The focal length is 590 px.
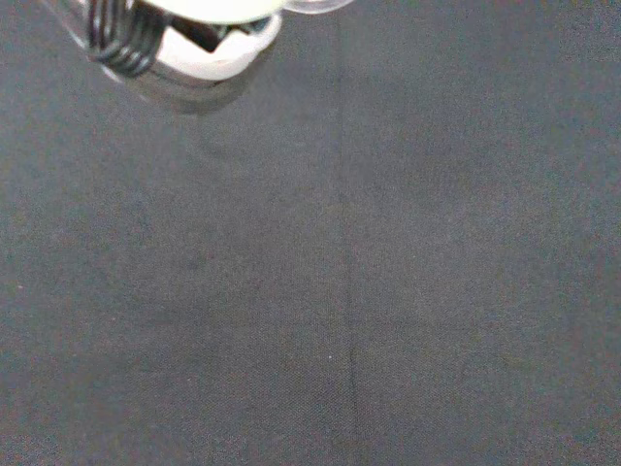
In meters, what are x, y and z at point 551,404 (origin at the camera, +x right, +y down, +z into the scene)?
(0.091, 0.065, 0.229)

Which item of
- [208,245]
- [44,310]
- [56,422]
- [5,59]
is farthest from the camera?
[5,59]

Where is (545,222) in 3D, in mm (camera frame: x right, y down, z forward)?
(107, -5, 274)

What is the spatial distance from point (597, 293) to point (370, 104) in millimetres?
140

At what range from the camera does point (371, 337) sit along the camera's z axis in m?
0.238

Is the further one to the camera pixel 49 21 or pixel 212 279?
pixel 49 21

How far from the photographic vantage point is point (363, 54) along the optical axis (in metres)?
0.325

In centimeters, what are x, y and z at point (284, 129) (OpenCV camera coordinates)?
(-1.4, -5.2, 29.3)

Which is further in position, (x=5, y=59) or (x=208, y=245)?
(x=5, y=59)

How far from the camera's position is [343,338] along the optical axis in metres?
0.237

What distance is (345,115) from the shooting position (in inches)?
11.83

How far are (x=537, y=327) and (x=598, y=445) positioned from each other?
4.8 cm

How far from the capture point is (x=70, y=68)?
0.304 meters

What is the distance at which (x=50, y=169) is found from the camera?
27.0cm

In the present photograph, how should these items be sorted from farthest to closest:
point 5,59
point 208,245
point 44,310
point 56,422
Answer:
point 5,59
point 208,245
point 44,310
point 56,422

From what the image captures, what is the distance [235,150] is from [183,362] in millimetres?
106

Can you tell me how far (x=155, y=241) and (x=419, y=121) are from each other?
0.471 ft

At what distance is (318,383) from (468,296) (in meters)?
0.074

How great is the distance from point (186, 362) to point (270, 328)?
3.4cm

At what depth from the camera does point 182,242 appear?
25.5 cm

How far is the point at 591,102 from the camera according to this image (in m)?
0.318

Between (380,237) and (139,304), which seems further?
(380,237)

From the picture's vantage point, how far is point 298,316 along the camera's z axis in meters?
0.240
